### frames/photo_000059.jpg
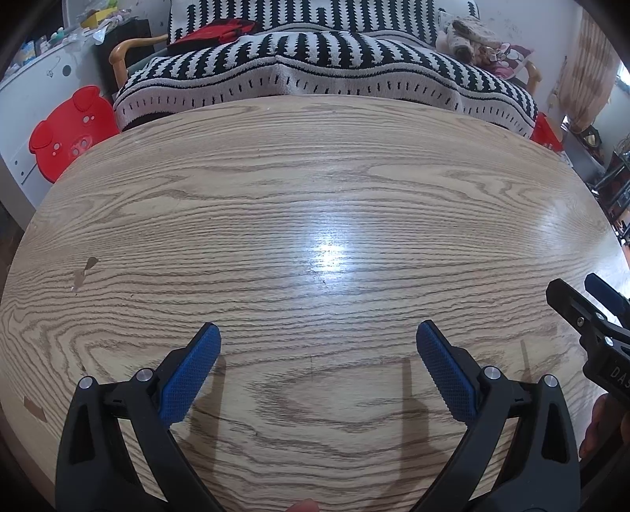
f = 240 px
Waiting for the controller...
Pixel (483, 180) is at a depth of 216 millimetres.
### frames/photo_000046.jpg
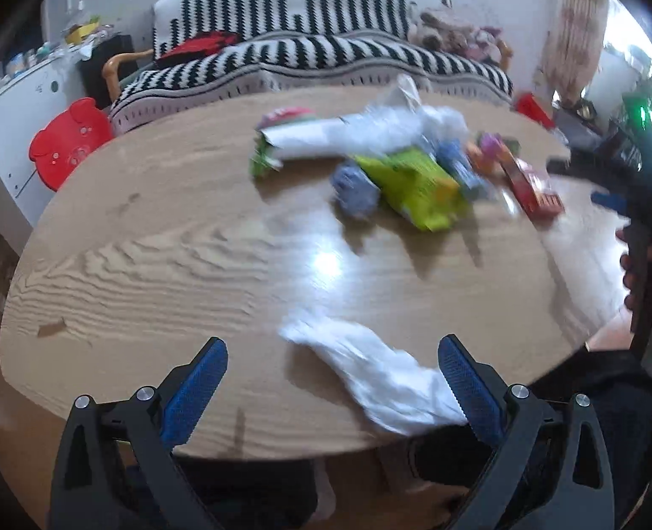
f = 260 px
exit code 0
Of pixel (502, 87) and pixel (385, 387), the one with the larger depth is pixel (502, 87).
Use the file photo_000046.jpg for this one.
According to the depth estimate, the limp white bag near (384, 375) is 130 millimetres from the camera.
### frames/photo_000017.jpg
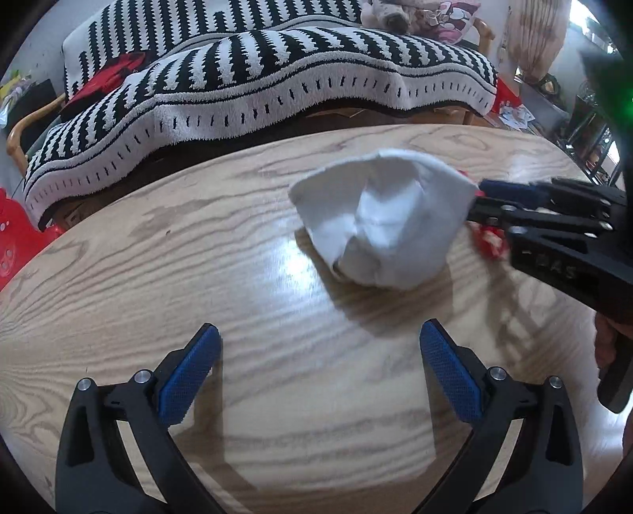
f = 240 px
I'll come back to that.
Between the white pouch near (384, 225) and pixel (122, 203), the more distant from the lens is pixel (122, 203).
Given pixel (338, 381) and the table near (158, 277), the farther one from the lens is the table near (158, 277).
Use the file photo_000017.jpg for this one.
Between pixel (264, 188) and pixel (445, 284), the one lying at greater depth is pixel (264, 188).
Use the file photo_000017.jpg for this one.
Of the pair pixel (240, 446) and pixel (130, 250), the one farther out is pixel (130, 250).
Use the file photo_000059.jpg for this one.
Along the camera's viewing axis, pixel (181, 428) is 97 millimetres out.
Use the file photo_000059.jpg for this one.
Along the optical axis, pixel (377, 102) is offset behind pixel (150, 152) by 64 millimetres.
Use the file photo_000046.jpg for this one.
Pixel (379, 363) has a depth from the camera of 134 millimetres.
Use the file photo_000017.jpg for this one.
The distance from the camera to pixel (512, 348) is 104 millimetres.
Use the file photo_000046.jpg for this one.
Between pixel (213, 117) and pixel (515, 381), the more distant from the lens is pixel (213, 117).
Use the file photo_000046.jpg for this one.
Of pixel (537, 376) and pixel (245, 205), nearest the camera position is pixel (537, 376).
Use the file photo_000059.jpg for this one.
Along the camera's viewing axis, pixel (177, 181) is 202 millimetres out.
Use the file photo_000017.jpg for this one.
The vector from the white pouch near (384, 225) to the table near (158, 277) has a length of 138 millimetres.
